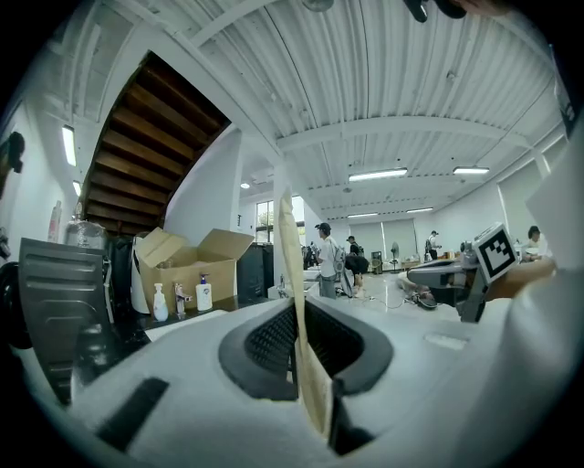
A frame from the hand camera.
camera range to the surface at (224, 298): 0.853 m
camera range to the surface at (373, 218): 4.913 m
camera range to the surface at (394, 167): 2.481 m
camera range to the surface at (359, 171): 2.677 m
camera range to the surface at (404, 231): 4.726 m
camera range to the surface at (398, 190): 3.578 m
